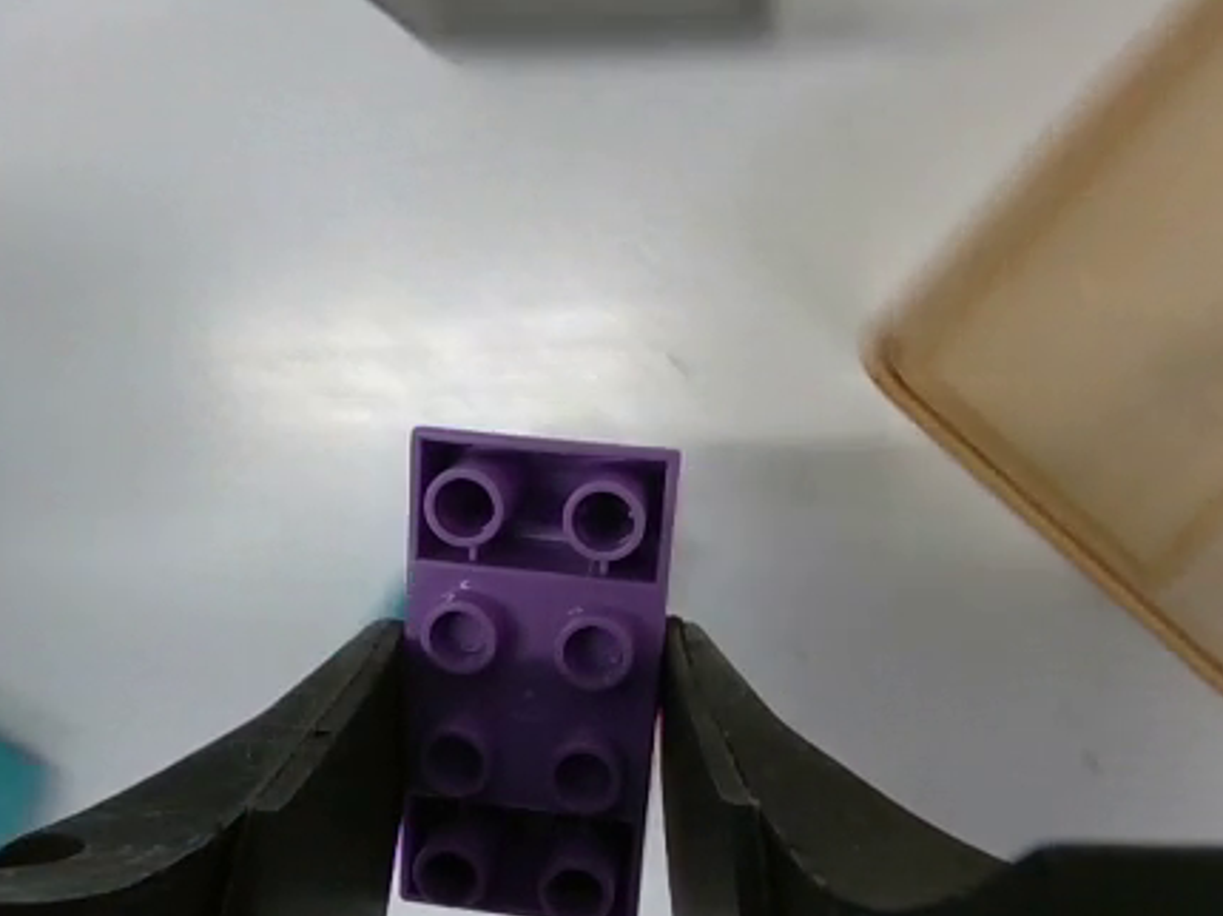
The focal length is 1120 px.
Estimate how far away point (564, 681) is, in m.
0.13
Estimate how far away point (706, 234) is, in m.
0.23
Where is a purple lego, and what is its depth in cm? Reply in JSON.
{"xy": [541, 536], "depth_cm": 13.8}
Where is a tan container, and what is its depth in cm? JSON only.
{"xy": [1187, 345], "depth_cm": 20.8}
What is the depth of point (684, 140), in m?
0.22
